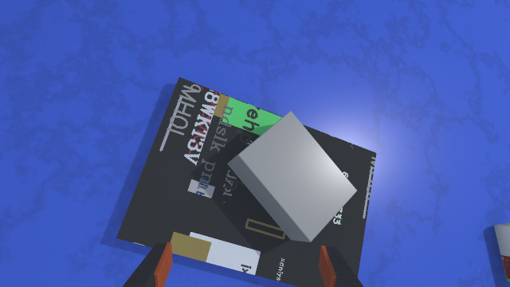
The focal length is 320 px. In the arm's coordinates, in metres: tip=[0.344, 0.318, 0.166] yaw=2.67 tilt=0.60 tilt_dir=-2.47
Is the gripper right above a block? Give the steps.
Block: at (293, 179)
Where the gripper would land if it went straight down: (213, 243)
Error right in the image ≈ 0.046 m
Error up in the image ≈ 0.042 m
Image right, in the arm's axes = (cos(yaw), sin(yaw)) = (cos(2.67), sin(2.67)) = (-0.891, 0.454)
Image up, in the arm's axes = (-sin(yaw), cos(yaw)) = (-0.454, -0.891)
Move = error right * image right + error up * image up = 0.046 * (-0.891, 0.454) + 0.042 * (-0.454, -0.891) = (-0.060, -0.017) m
Goal = tip + move = (0.344, 0.318) + (-0.060, -0.017) = (0.284, 0.301) m
Distance to move = sqrt((-0.060)^2 + (-0.017)^2) = 0.062 m
Lined up (within 0.02 m)? 0.062 >= 0.02, so no
